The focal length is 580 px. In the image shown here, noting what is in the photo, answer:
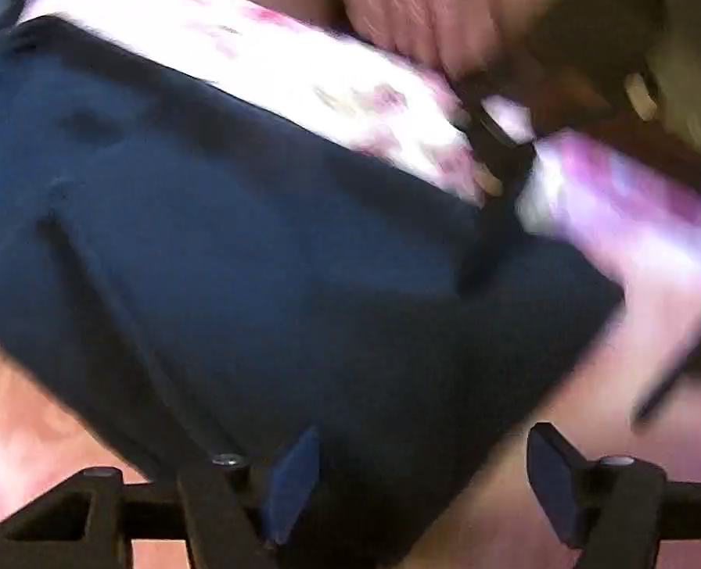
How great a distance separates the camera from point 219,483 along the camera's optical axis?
9.2 centimetres

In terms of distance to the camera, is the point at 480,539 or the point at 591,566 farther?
the point at 480,539

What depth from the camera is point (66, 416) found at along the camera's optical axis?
0.305 meters

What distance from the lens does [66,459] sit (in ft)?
0.952

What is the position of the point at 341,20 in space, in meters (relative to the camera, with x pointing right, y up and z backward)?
(-0.034, 0.602, -1.224)

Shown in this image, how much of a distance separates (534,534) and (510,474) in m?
0.029

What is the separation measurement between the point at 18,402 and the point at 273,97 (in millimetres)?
266

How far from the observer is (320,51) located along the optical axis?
0.412 metres

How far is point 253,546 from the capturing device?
0.243ft

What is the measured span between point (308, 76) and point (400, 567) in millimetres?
322

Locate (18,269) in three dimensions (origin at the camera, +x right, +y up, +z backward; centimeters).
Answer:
(-22.4, 1.1, -34.1)

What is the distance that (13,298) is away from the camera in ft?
1.099

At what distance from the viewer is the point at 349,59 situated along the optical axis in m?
0.403

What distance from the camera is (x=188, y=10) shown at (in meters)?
0.507

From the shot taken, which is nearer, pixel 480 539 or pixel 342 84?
pixel 480 539

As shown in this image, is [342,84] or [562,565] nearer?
[562,565]

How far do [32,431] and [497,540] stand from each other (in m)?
0.271

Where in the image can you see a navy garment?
[239,263]
